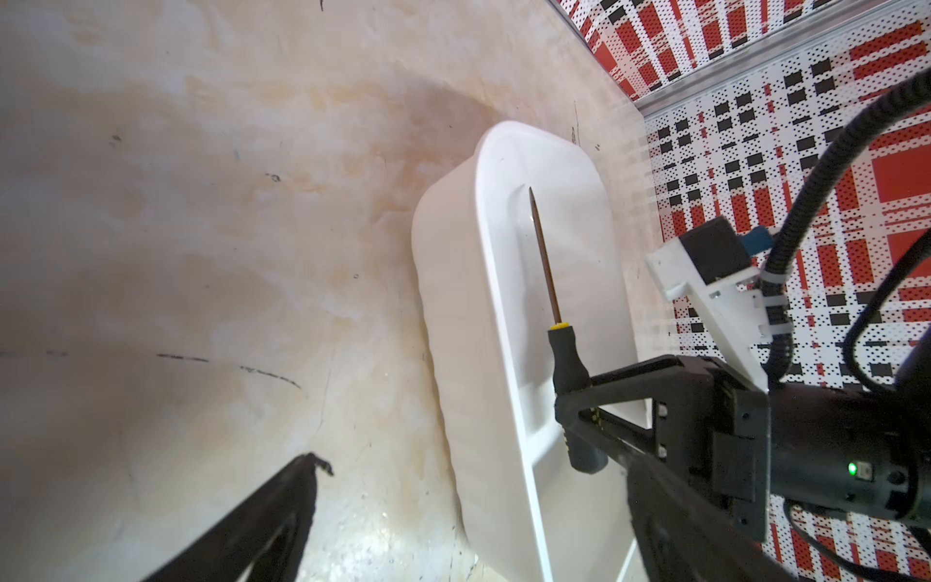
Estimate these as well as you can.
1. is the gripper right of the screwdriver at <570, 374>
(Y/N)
N
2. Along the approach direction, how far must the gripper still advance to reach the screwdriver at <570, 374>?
I'd say 11.2 cm.
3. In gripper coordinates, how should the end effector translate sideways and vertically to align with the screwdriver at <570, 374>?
Move 7.0 cm right and 6.2 cm down.
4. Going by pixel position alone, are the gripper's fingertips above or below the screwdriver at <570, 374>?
In the image, the gripper's fingertips are below the screwdriver at <570, 374>.
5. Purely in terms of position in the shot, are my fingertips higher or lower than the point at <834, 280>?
The fingertips are lower in the shot.
